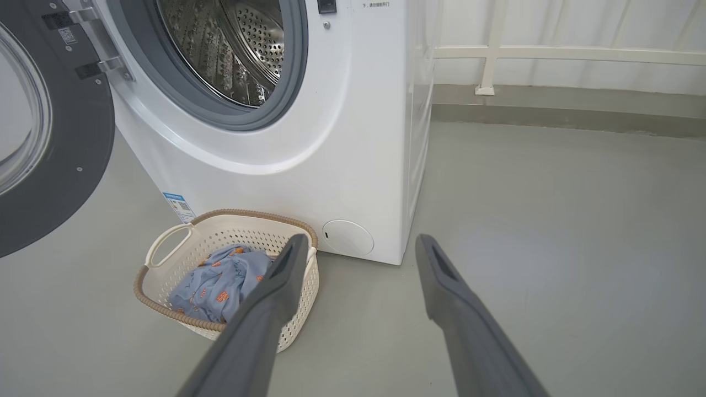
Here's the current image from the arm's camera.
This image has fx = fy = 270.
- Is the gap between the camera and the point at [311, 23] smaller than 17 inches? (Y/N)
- Y.
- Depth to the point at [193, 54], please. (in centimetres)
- About 51.4 centimetres.
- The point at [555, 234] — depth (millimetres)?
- About 571 millimetres.
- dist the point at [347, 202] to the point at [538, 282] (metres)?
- About 0.377 metres.
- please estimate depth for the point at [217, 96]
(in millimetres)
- About 492 millimetres.
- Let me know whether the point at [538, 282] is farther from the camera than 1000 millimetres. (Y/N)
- N.
